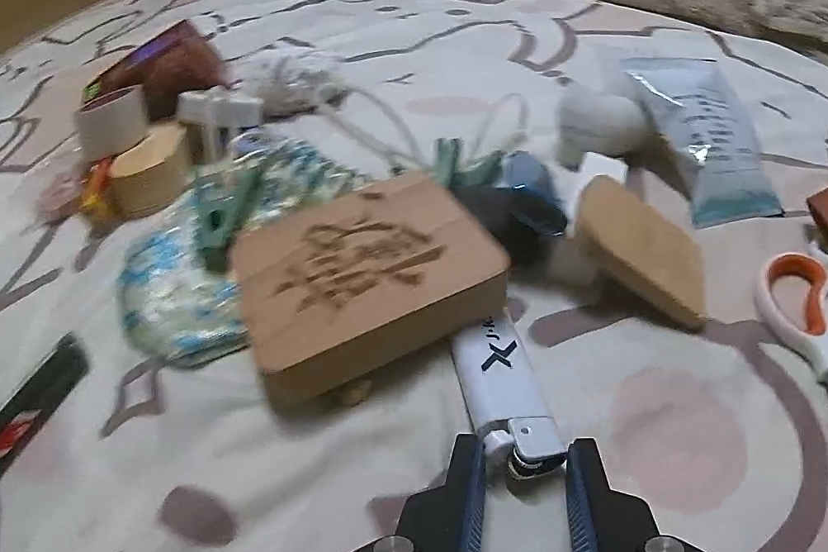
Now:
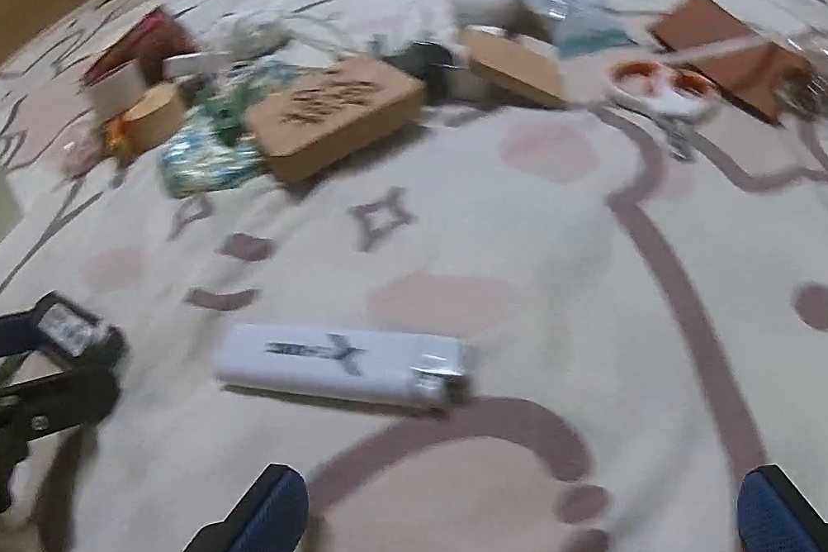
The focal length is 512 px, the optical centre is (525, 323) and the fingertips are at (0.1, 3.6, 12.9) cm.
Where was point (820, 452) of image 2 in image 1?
out of view
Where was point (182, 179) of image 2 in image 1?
[137, 324]
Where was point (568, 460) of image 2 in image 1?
out of view
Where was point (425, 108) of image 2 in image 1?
[505, 292]
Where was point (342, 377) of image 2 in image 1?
out of view
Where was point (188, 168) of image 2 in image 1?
[148, 306]
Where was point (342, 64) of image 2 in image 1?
[393, 182]
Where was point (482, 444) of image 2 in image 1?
out of view
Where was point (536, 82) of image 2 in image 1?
[672, 287]
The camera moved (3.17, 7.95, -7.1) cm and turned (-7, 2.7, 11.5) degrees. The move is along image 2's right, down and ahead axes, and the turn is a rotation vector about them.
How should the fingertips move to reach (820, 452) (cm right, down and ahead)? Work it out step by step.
Match in image 1: out of view, so can't triangulate
Depth ≈ 12.1 cm
Right of the camera ≈ 8.1 cm
Down from the camera ≈ 3.5 cm
Offset = (right, down, depth) - fingertips = (8.1, 3.5, 12.1) - (0.1, 3.6, 12.9) = (8.0, -0.1, -0.8) cm
Between the fingers? no
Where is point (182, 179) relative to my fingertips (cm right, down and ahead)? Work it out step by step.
Match in image 1: (137, 324)
Lens distortion: too large to triangulate
Depth ≈ 20.1 cm
Right of the camera ≈ -16.8 cm
Down from the camera ≈ -7.0 cm
Offset = (right, down, depth) - fingertips = (-16.8, -7.0, 20.1) - (0.1, 3.6, 12.9) = (-16.9, -10.6, 7.2) cm
Between the fingers? no
